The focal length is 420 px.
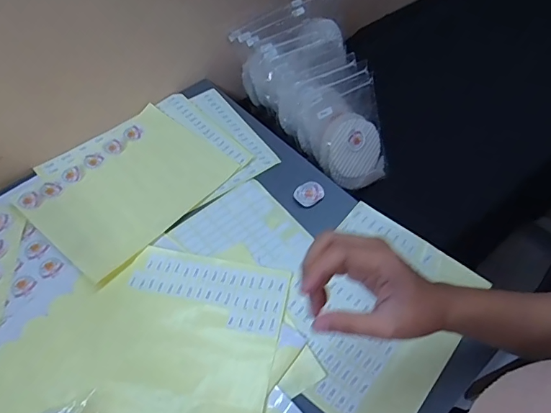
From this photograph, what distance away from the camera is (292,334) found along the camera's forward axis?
39.1 centimetres

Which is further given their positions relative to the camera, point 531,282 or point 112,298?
point 531,282

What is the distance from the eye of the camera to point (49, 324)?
1.313ft

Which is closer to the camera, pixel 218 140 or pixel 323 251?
pixel 323 251

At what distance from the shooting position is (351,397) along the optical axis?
1.192 ft

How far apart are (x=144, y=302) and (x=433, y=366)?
27.9cm

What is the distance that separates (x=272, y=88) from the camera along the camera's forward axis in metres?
0.586

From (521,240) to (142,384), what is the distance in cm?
158.8

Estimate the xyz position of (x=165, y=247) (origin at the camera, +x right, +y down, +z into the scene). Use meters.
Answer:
(-0.118, 0.045, 0.449)

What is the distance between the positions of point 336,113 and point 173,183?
0.749ft

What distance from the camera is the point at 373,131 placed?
563 millimetres

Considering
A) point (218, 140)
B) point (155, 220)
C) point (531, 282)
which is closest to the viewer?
point (155, 220)

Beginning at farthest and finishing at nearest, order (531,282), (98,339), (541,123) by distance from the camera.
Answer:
(531,282) → (541,123) → (98,339)

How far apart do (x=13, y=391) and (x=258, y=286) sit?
0.235 m

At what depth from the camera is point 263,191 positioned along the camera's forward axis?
0.495 metres

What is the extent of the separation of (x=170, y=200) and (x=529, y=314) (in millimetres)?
381

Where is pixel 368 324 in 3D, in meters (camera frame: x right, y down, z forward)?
(0.064, 0.081, 0.282)

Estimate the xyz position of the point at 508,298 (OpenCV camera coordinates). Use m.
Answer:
(0.191, 0.075, 0.337)

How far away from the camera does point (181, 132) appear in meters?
0.552

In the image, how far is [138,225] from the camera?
1.563 feet

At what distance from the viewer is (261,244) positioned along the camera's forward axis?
0.453m

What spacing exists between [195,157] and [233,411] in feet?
0.994

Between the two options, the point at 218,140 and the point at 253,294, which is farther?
the point at 218,140
